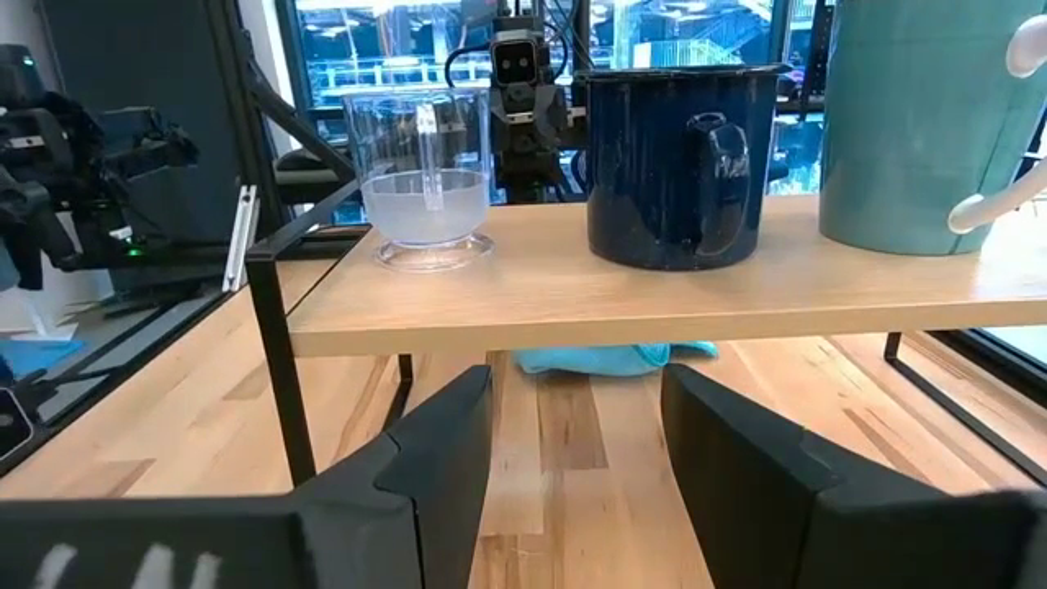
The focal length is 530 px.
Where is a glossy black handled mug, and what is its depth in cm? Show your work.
Pixel: (681, 121)
Opposite edges: (687, 69), (687, 269)
Span in the image = 269 - 69 = 200 px
Actual span ≈ 8.7 cm
Distance from the camera = focal length × actual span / span in the image = 530 × 8.7 / 200 = 23.1 cm
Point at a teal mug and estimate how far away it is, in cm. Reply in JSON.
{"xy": [933, 98], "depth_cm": 23.0}
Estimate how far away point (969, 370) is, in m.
0.43
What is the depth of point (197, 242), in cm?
79.5
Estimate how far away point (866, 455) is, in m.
0.34
